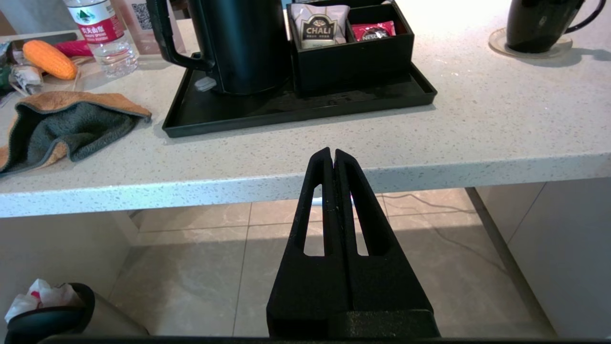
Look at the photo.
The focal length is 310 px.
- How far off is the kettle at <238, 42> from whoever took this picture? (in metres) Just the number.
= 0.421
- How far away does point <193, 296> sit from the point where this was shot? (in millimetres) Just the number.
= 1217
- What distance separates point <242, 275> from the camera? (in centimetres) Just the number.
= 125.8
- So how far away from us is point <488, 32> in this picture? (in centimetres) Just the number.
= 56.0
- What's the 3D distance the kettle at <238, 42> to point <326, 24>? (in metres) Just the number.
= 0.134
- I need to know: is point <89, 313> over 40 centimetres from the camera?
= yes
